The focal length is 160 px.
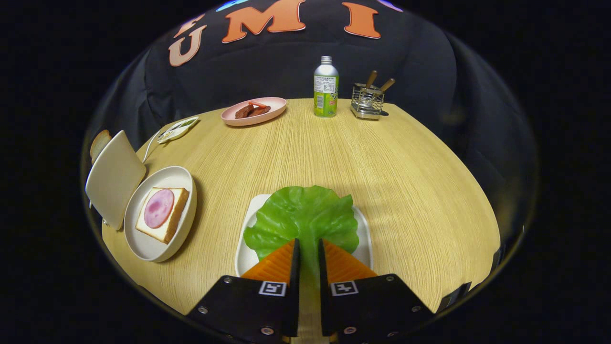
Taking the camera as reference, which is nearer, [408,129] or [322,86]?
[322,86]

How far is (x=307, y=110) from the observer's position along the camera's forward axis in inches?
18.01

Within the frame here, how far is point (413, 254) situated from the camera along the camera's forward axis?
0.441 ft

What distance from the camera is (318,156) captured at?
27.2 centimetres

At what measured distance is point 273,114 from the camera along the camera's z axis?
0.378m

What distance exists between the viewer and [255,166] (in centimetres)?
25.5

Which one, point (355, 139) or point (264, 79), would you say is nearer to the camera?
point (355, 139)

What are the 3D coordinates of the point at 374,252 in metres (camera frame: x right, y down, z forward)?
(0.072, 0.094, 0.143)

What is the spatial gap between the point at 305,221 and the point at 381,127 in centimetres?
35.8

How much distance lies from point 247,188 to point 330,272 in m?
0.178

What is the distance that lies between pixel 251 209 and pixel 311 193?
0.079 metres

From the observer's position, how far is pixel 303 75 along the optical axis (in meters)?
0.515

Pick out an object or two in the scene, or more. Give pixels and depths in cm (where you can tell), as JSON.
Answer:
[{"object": "bread", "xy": [176, 217]}, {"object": "leafy greens", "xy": [303, 215], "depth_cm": 16.0}]

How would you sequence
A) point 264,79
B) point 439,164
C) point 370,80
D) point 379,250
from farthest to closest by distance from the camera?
point 264,79 → point 370,80 → point 439,164 → point 379,250

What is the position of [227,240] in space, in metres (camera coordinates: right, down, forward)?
(-0.100, 0.086, 0.157)

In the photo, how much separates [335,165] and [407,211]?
14.0 centimetres

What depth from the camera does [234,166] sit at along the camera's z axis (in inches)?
10.11

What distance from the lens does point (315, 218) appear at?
155 millimetres
